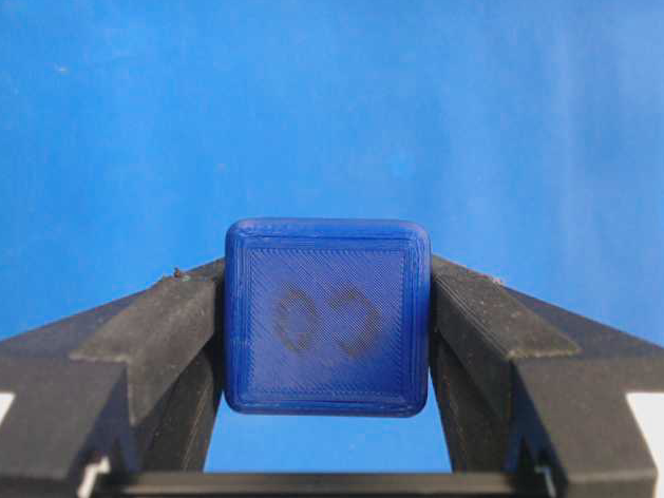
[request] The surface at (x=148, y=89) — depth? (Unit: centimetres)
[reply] 33.9 cm
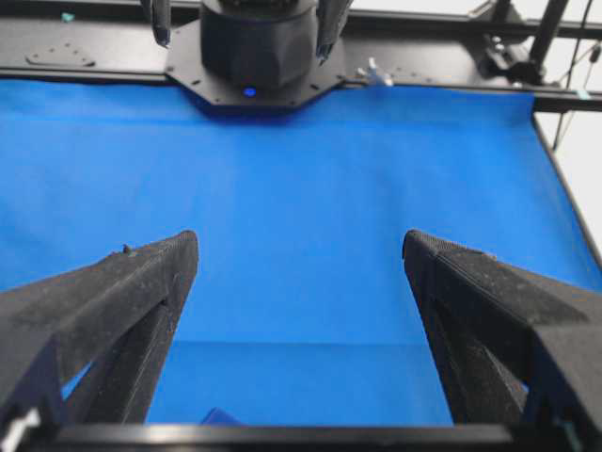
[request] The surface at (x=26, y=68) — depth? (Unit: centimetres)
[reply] 65.3 cm
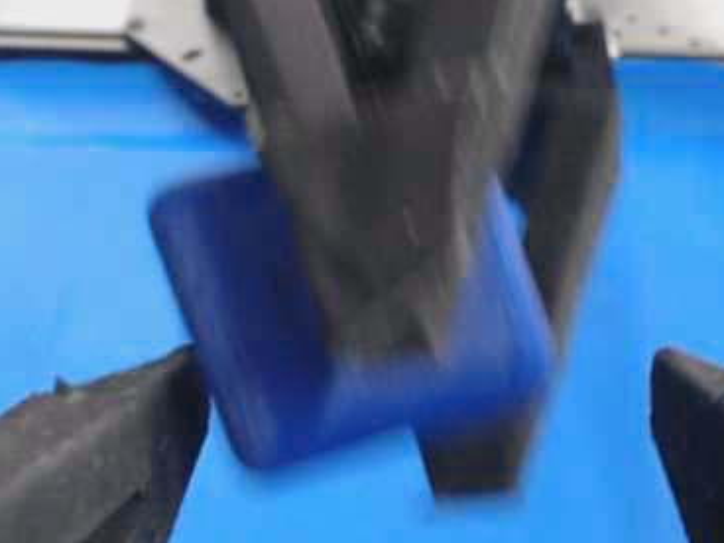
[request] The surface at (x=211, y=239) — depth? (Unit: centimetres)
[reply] 14.3 cm
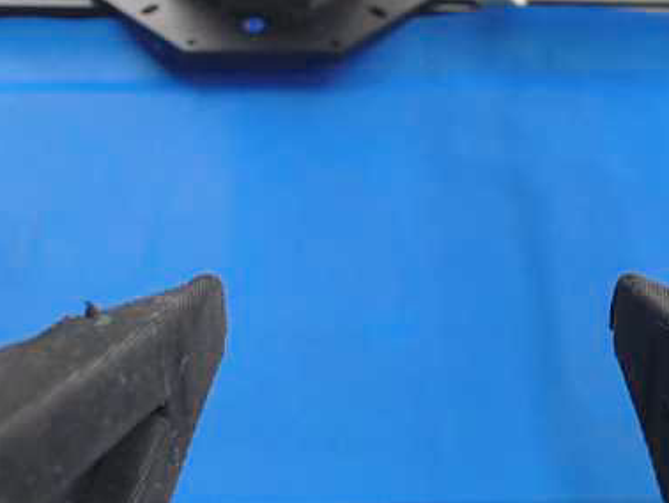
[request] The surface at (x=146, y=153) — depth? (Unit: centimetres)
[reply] 58.8 cm
